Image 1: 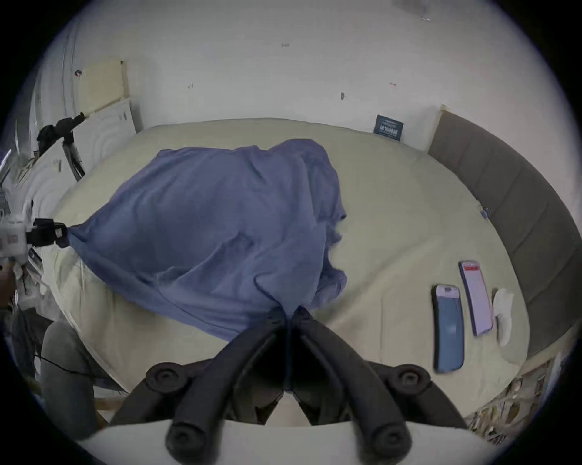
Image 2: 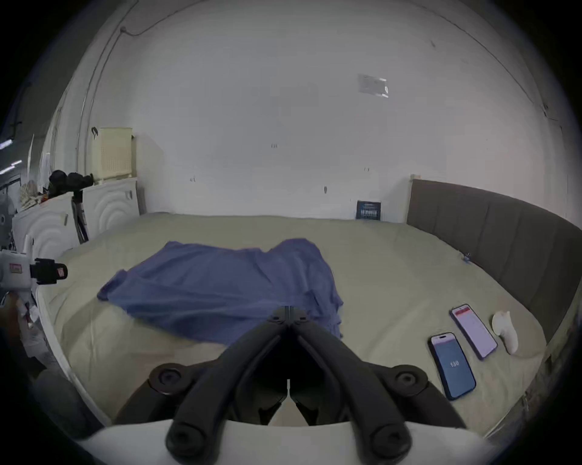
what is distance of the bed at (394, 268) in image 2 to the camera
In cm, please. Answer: The bed at (394, 268) in image 2 lies at roughly 46.6cm from the camera.
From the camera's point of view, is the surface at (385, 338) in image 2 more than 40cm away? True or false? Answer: false
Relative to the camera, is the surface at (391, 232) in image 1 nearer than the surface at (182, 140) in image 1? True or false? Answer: true
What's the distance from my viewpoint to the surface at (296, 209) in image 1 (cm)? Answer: The distance from the camera to the surface at (296, 209) in image 1 is 27.7cm.
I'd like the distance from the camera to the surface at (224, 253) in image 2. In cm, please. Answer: The distance between the camera and the surface at (224, 253) in image 2 comes out to 52.7cm.
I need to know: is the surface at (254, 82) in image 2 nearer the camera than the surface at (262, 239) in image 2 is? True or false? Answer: false
